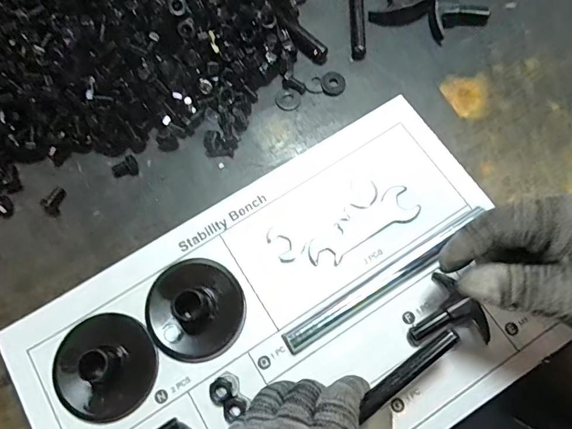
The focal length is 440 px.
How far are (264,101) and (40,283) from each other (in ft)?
0.764

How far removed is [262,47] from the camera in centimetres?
38.0

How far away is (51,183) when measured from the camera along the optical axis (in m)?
0.365

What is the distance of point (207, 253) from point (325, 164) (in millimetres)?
120

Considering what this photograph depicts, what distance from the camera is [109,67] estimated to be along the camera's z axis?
0.343m

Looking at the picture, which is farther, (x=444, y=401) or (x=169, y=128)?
(x=169, y=128)

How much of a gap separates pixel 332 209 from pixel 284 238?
0.147 feet

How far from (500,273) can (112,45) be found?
1.033 feet

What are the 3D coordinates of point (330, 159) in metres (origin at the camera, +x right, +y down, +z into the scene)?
(0.036, -0.046, 0.365)

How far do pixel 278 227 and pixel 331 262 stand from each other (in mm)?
49

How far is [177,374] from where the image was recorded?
317mm

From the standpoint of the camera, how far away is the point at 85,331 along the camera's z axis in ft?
1.042

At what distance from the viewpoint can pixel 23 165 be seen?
36.9 cm

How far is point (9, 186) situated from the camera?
1.173 feet

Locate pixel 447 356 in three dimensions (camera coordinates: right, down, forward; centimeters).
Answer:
(11.5, 10.2, 31.6)

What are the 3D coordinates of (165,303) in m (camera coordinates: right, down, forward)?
(-0.089, 0.066, 0.327)

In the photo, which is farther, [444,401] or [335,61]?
[335,61]

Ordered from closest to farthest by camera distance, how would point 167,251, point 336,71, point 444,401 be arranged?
point 444,401 → point 167,251 → point 336,71

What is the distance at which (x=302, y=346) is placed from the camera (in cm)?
32.2

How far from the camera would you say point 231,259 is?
34.0cm

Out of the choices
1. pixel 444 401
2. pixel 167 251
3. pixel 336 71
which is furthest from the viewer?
pixel 336 71

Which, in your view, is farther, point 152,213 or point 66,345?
point 152,213

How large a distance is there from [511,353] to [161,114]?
32.3 cm
